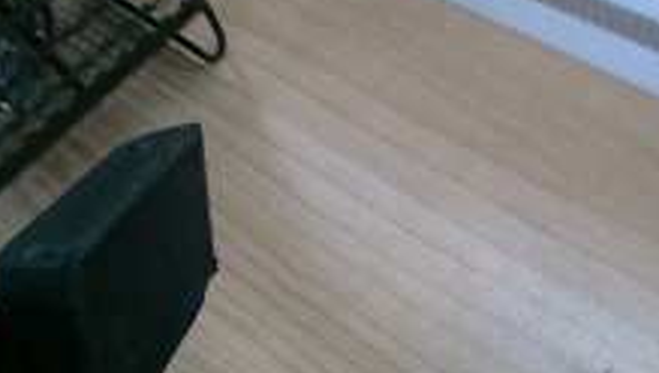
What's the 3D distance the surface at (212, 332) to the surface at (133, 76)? about 9.4cm
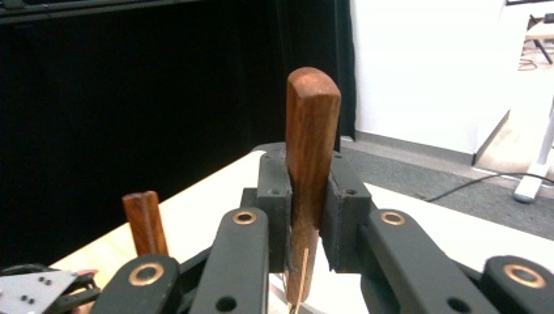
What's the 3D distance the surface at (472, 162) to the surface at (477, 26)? about 70.3cm
